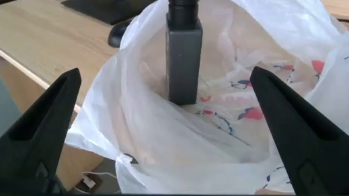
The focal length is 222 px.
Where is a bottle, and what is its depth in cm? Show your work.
Position in the image: (183, 50)
Edges: (166, 42), (201, 42)
Apparent span = 201 - 166 = 35 px
Real span: about 3.6 cm
Depth = focal length * real span / apparent span = 222 * 3.6 / 35 = 22.8 cm
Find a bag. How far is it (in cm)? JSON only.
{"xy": [138, 103], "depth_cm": 22.6}
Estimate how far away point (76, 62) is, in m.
0.381
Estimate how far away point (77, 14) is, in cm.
56.1
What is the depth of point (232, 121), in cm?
25.5
